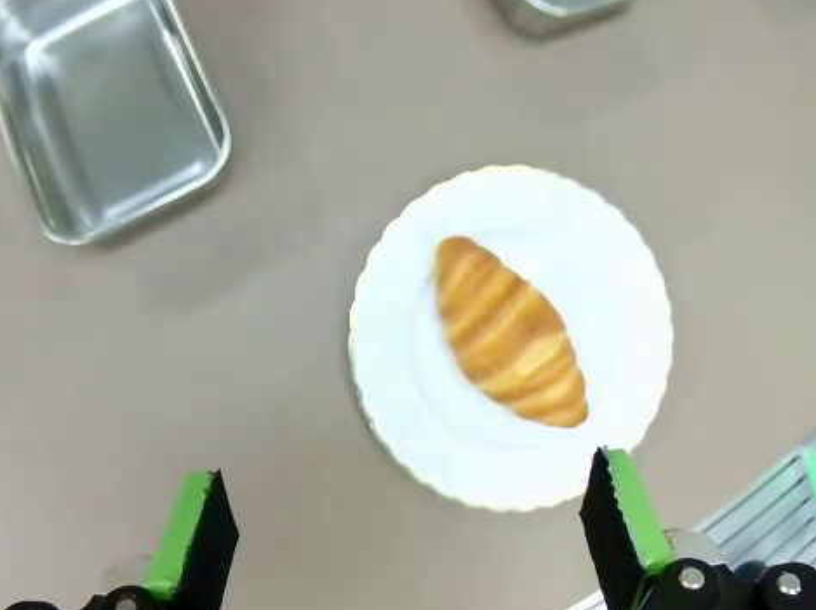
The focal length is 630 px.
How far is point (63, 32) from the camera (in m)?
0.38
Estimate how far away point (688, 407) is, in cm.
42.4
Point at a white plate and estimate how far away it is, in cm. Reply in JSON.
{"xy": [488, 457], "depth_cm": 39.9}
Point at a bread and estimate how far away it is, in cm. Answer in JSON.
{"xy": [507, 336], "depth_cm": 36.7}
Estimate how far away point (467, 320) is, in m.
0.38
